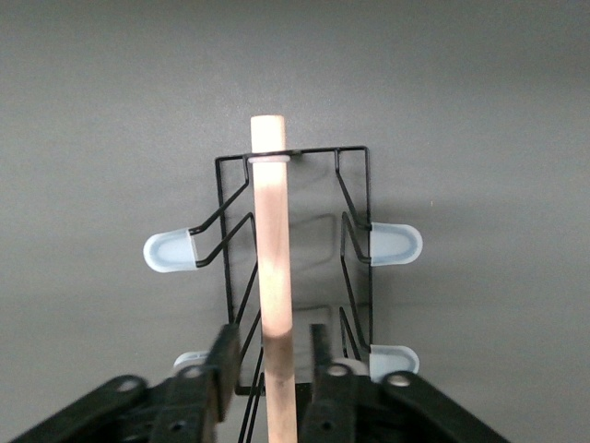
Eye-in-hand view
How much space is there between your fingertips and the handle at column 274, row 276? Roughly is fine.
The handle at column 274, row 276 is 4 cm away.
